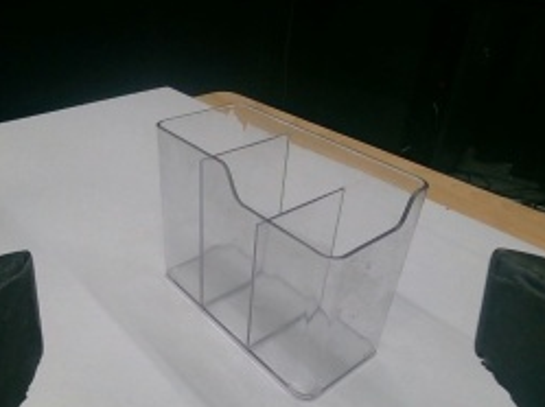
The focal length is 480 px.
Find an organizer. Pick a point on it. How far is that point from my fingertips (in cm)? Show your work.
Where the fingertips would meet: pixel (251, 263), depth: about 11.2 cm
Organizer: pixel (270, 191), depth: about 27.4 cm
Ahead = object depth - fingertip depth = 27.4 - 11.2 = 16.2 cm
Right of the fingertips: about 2.4 cm
Down from the fingertips: about -3.2 cm
Distance = sqrt(ahead^2 + right^2 + down^2) = sqrt(16.2^2 + 2.4^2 + (-3.2)^2) = 16.7 cm
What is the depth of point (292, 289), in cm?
20.6
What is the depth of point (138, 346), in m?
0.260
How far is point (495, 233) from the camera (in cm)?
36.1
